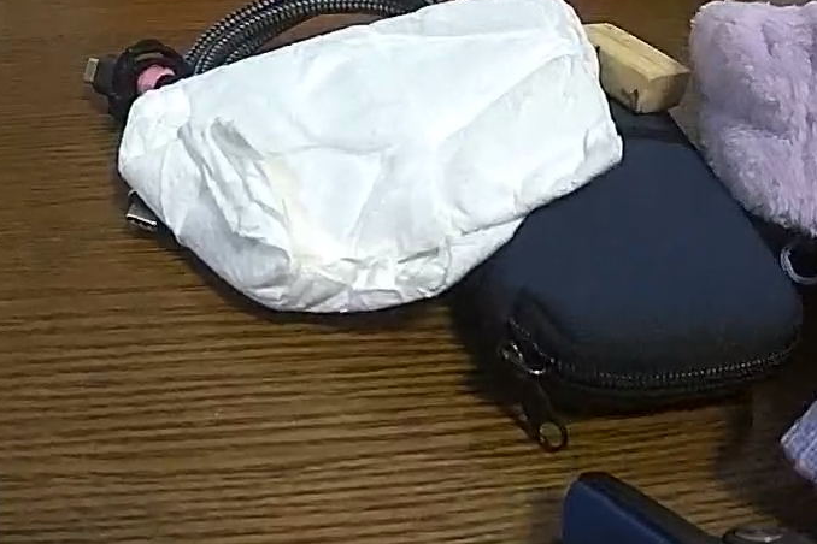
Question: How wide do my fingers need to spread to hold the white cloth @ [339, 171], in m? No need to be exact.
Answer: 0.10 metres

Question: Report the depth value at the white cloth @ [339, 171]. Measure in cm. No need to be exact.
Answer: 19 centimetres

